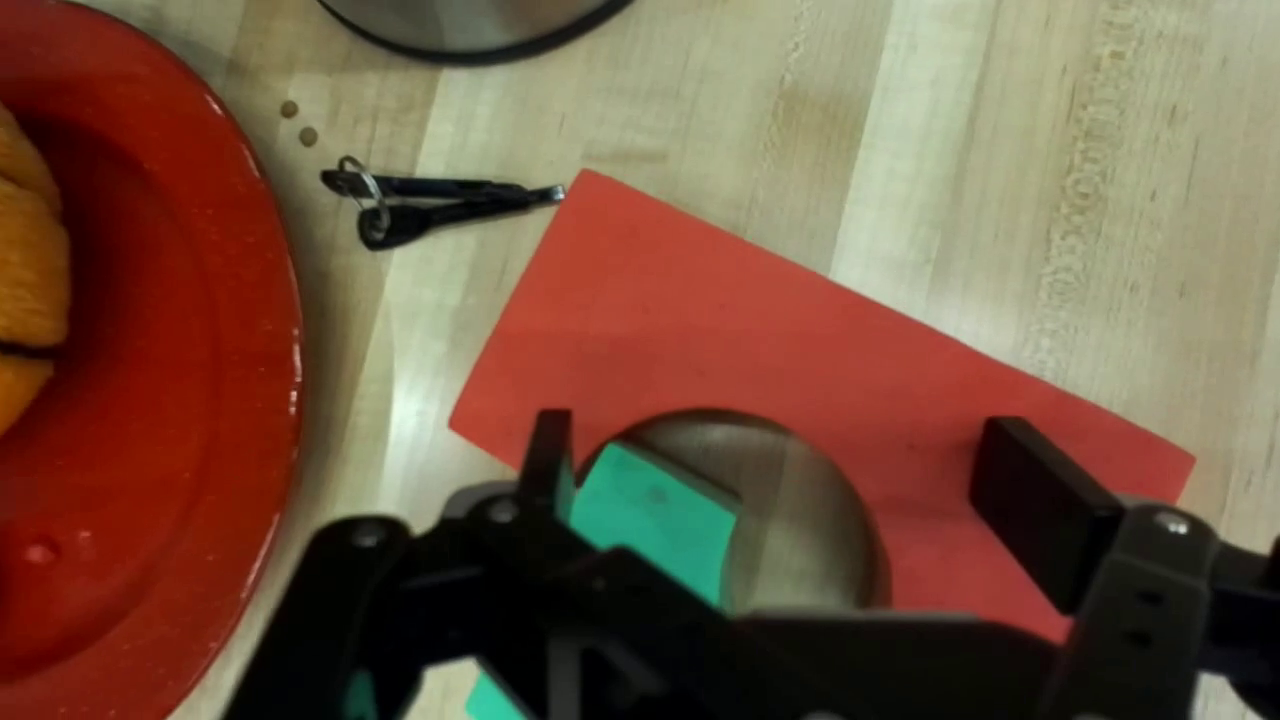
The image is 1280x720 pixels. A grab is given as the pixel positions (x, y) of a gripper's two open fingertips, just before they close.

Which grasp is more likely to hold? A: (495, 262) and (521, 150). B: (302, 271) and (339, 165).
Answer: A

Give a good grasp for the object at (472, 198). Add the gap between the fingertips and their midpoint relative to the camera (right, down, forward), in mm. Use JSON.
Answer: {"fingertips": [[381, 280], [429, 128]], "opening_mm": 50, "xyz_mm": [-74, -49, 232]}

